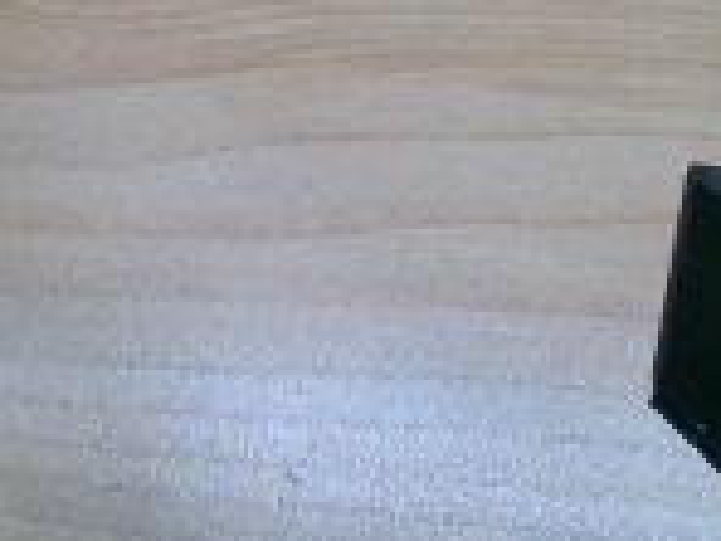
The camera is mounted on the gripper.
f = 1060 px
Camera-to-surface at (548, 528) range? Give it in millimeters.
134
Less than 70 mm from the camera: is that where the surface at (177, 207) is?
no
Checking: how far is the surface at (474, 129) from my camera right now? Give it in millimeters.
166
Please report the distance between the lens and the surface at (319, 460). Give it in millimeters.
135
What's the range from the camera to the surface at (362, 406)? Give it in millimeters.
139
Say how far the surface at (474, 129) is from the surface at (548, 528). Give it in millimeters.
61
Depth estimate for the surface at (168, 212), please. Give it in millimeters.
151
